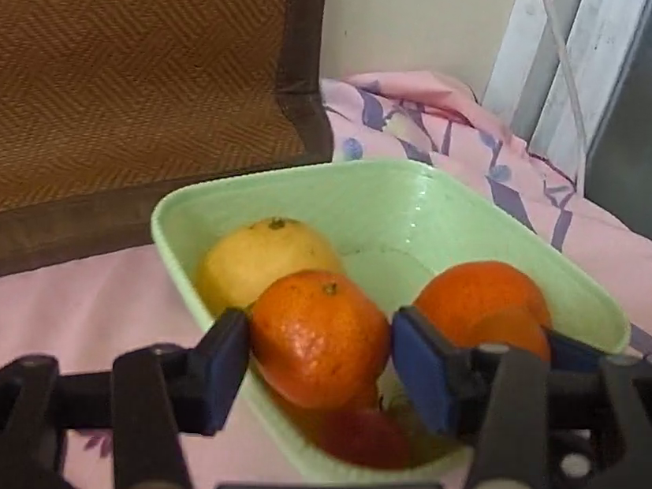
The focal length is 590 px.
<question>gripper aperture needed for the large orange at (x=316, y=334) in centimeters?</question>
<answer>~3.6 cm.</answer>
<question>The large orange at (x=316, y=334) — depth in centimeters?</question>
<answer>~13.6 cm.</answer>
